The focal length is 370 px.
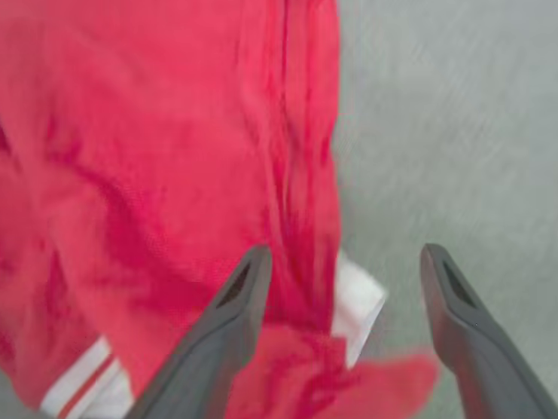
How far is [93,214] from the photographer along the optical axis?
17.3 cm

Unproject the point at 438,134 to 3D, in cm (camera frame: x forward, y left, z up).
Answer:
(18.7, -8.5, 4.0)

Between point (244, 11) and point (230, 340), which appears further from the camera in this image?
point (244, 11)

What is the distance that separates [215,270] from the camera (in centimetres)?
17.4

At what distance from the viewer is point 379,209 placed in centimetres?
18.5

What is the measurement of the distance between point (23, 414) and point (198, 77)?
190 millimetres

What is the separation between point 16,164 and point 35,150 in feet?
0.05

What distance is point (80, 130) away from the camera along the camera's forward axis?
184 mm

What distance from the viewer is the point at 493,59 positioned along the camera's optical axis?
19.2 centimetres

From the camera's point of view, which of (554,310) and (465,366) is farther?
(554,310)

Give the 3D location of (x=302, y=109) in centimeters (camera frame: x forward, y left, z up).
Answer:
(18.8, -1.2, 5.1)

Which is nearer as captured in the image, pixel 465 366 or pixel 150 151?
pixel 465 366

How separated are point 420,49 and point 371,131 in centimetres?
5.7

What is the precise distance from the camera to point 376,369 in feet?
0.58

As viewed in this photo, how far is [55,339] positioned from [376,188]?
0.17 m

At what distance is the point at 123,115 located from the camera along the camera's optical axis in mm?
184

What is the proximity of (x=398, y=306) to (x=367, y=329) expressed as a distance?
0.02m

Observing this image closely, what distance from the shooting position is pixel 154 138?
183 millimetres

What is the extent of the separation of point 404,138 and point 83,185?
0.15m

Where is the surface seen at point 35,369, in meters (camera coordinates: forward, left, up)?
(0.194, 0.114, -0.075)

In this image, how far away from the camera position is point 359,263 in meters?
0.18
